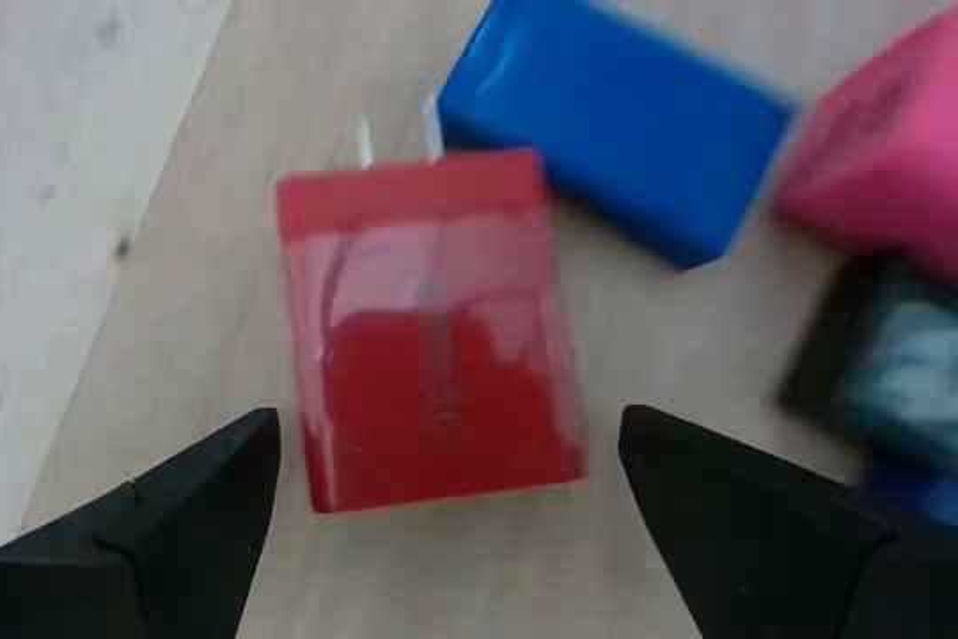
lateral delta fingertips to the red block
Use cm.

0.3 to the left

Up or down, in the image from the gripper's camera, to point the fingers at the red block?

up

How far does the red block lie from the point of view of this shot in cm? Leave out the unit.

9.8

